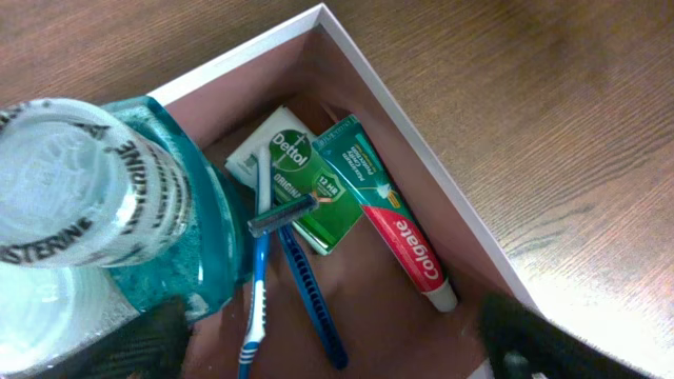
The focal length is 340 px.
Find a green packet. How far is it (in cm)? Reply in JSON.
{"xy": [305, 175], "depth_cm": 21.4}
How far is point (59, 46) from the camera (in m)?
0.235
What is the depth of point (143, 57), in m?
0.243
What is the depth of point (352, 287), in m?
0.236
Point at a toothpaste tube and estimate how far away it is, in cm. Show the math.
Position in the image: (342, 145)
Opposite edges: (332, 128), (455, 296)
Size in the image = sqrt((455 - 332)^2 + (296 - 128)^2) = 208 px
Actual size: about 13.7 cm
Distance = focal length * actual size / size in the image = 340 * 13.7 / 208 = 22.4 cm
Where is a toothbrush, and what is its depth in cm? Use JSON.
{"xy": [263, 196], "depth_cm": 20.2}
